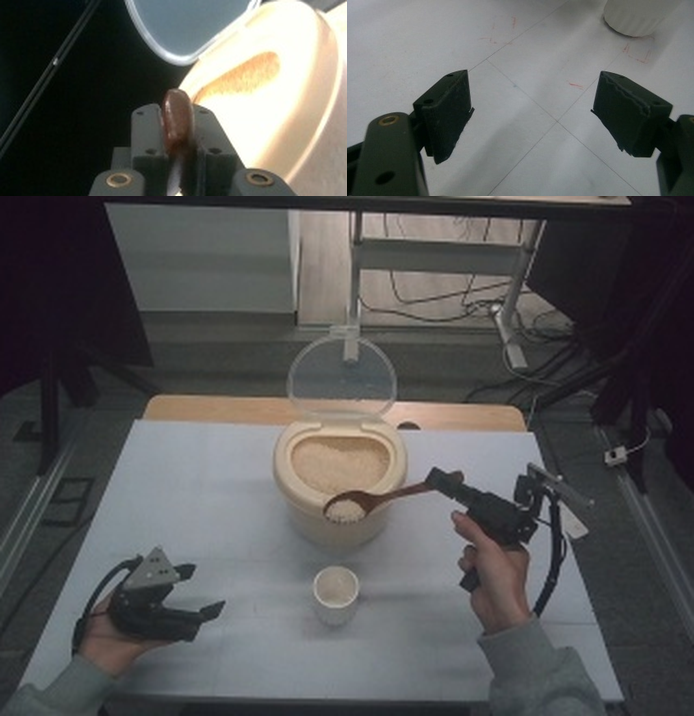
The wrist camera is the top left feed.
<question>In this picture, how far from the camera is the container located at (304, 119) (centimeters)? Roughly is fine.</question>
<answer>roughly 17 centimeters</answer>
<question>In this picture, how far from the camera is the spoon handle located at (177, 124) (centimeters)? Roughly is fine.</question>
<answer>roughly 9 centimeters</answer>
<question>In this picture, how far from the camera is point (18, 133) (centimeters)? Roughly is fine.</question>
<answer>roughly 113 centimeters</answer>
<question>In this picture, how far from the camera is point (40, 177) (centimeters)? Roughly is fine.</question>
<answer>roughly 114 centimeters</answer>
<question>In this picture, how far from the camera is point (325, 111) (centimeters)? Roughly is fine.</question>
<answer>roughly 17 centimeters</answer>
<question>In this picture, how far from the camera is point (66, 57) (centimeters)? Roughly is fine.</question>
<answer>roughly 130 centimeters</answer>
